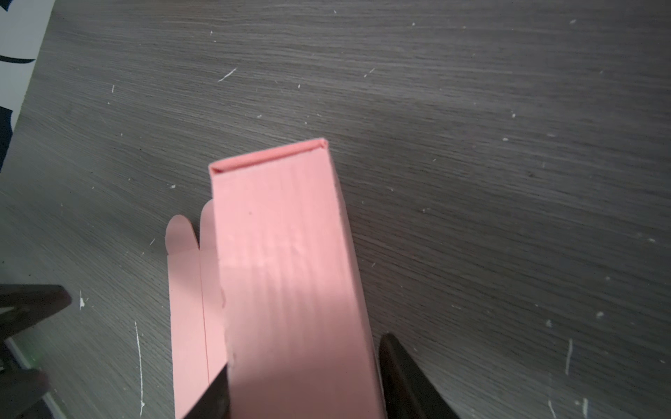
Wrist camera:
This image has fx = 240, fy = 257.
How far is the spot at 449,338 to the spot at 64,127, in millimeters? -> 513 millimeters
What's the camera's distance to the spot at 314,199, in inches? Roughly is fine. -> 3 inches
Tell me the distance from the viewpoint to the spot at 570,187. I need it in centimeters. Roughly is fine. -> 13 centimeters
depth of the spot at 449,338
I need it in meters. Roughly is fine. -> 0.14 meters
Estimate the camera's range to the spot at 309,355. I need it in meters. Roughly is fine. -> 0.07 meters
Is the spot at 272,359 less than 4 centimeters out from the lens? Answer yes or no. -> no
